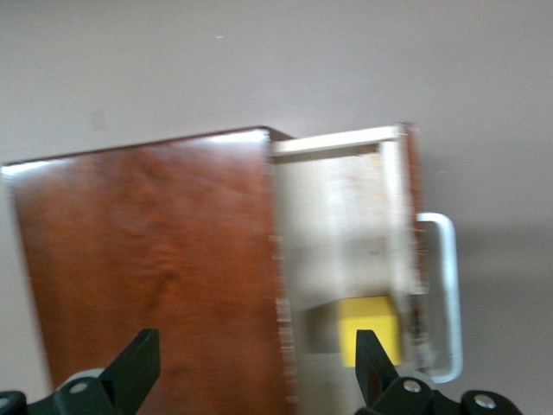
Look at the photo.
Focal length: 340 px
distance camera to the drawer seen at (x=346, y=216) (cm):
33
distance camera to the handle seen at (x=452, y=294) (cm):
44
distance camera to point (x=534, y=87) (cm):
39
distance camera to point (x=201, y=298) (cm):
29
